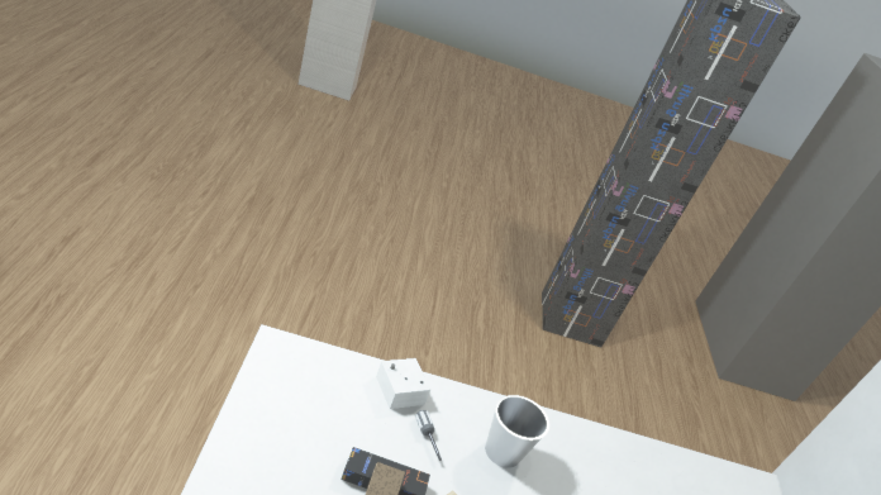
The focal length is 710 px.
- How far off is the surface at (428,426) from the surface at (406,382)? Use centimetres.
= 8
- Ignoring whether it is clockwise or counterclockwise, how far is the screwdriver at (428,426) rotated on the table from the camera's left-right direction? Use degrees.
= 69
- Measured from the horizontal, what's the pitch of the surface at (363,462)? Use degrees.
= 0
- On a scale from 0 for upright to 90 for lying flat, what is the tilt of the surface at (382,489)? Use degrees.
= 66
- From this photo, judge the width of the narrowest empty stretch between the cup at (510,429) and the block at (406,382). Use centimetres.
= 11
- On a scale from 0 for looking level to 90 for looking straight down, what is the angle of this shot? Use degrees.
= 33
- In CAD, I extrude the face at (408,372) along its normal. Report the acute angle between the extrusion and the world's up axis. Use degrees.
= 0
